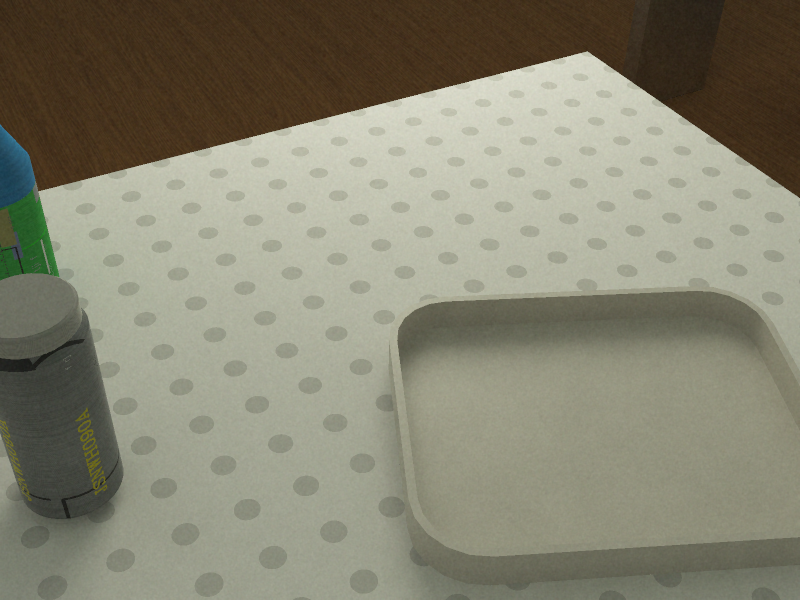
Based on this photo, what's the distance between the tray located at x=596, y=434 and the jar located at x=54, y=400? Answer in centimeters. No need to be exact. 34
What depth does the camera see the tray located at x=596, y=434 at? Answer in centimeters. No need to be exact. 68
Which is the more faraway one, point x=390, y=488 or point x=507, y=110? point x=507, y=110
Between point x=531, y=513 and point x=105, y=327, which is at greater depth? point x=105, y=327
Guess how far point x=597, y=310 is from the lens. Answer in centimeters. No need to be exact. 76
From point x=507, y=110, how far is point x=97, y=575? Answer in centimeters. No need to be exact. 61
